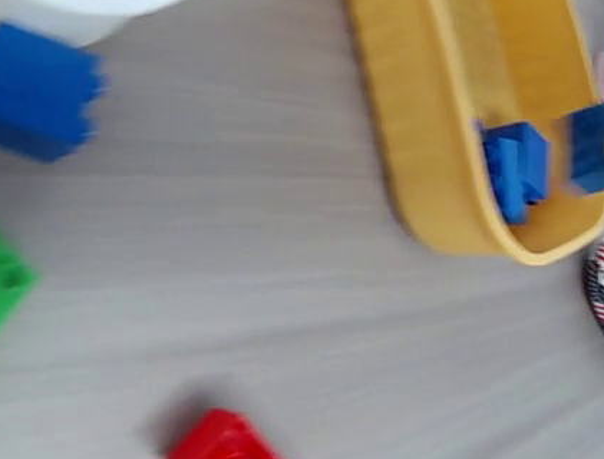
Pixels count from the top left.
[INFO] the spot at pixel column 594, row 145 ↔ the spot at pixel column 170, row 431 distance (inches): 7.8
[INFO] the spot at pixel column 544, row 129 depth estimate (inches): 14.6
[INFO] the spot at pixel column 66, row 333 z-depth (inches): 7.8
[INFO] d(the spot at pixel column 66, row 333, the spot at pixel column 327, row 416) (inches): 5.0
